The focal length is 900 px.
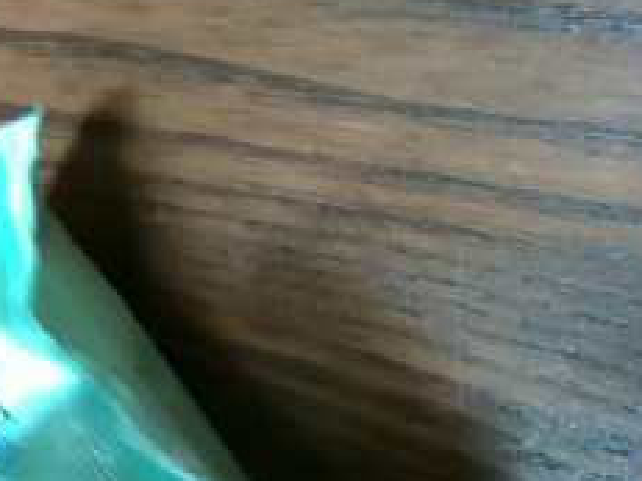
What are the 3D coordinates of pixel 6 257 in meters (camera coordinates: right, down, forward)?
(-0.035, 0.002, 0.098)

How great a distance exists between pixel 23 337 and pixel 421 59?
0.052 m

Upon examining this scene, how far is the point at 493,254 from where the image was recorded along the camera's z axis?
0.091m

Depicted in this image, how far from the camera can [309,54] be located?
9.3cm

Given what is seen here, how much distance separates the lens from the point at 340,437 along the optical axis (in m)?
0.107

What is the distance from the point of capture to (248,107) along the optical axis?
98 mm

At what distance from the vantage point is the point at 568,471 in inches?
3.73

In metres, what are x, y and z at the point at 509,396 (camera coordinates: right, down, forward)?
(0.019, 0.016, 0.095)

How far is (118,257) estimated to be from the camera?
114 mm

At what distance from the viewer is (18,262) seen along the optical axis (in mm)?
98

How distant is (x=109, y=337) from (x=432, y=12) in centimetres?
5.0

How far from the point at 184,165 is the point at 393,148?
0.026 metres

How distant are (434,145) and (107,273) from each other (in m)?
0.049

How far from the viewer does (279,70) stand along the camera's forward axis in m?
0.095

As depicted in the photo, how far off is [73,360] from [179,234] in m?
0.020

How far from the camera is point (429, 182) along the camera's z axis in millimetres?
91

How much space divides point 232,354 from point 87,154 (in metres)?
0.031

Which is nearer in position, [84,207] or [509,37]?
[509,37]

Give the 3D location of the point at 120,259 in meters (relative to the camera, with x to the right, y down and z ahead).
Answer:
(-0.026, 0.003, 0.114)

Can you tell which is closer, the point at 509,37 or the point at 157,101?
the point at 509,37
